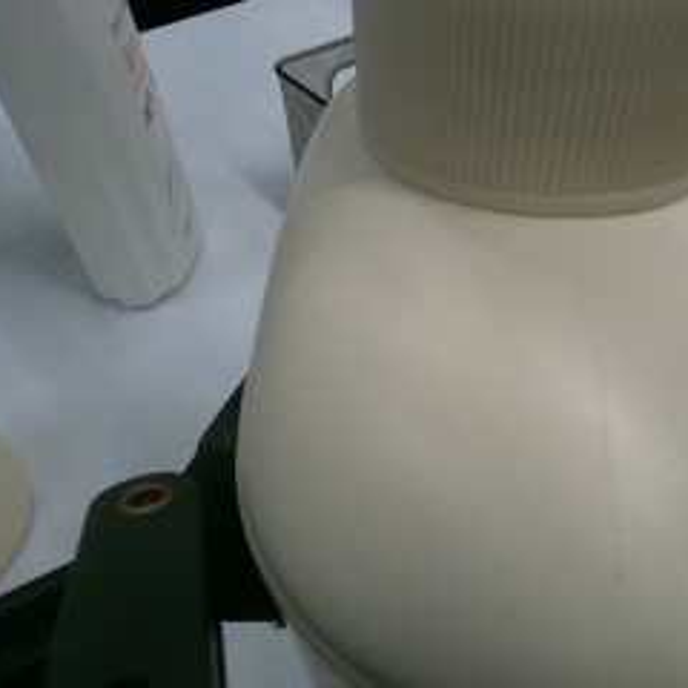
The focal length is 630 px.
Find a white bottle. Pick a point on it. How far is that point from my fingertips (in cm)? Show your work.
Where the fingertips would meet: at (484, 379), depth: about 11.2 cm
White bottle: at (58, 47), depth: about 22.1 cm
Ahead = object depth - fingertip depth = 22.1 - 11.2 = 10.9 cm
Right of the fingertips: about -14.3 cm
Down from the fingertips: about -11.2 cm
Straight-line distance = sqrt(ahead^2 + right^2 + down^2) = sqrt(10.9^2 + (-14.3)^2 + (-11.2)^2) = 21.2 cm
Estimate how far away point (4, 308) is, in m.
0.315
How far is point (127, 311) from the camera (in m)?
0.317
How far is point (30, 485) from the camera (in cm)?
25.5
